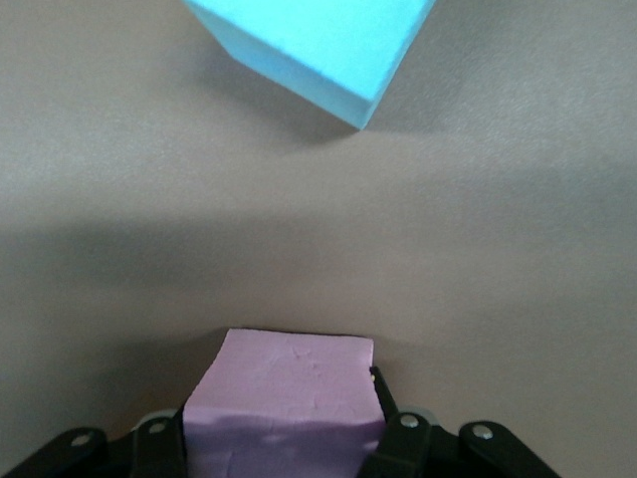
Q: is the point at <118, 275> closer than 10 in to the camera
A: yes
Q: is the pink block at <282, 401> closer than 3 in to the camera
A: no
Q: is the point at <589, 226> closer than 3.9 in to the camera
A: no
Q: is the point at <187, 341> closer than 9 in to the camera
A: yes
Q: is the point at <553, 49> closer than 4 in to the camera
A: no
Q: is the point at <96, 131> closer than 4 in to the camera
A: no
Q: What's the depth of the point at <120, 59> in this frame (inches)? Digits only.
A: 6.4
